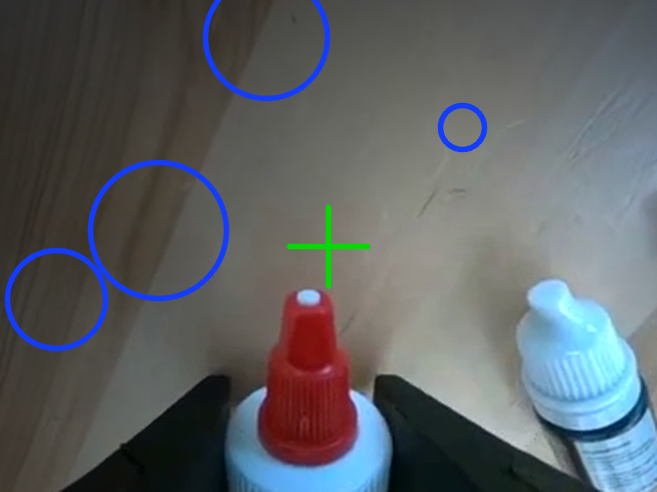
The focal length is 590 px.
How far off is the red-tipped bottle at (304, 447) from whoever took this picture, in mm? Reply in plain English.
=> Close to 83 millimeters.
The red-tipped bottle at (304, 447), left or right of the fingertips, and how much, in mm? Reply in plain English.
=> My estimate is 3 millimeters to the left.
